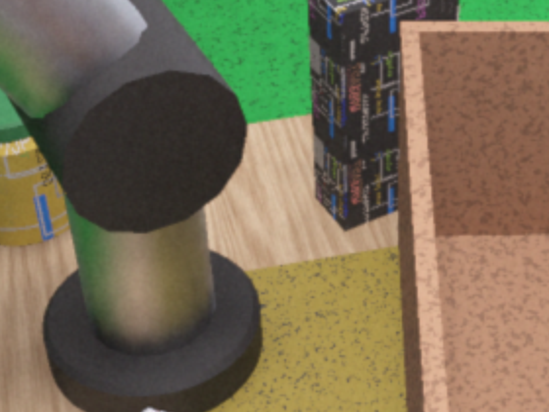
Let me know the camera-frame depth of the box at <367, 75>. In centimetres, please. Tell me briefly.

Around 88 centimetres.

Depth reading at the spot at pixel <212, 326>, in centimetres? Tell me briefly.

Approximately 84 centimetres.

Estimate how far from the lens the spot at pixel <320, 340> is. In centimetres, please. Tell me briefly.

Its depth is about 88 centimetres.

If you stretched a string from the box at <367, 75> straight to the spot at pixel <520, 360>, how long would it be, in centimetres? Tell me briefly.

Roughly 20 centimetres in a straight line.

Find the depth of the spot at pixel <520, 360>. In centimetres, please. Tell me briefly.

85 centimetres.

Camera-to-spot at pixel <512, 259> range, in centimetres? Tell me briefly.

About 92 centimetres from the camera.

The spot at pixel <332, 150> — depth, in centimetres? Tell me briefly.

92 centimetres or so.

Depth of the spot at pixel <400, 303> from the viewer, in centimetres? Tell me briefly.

The depth is 90 centimetres.

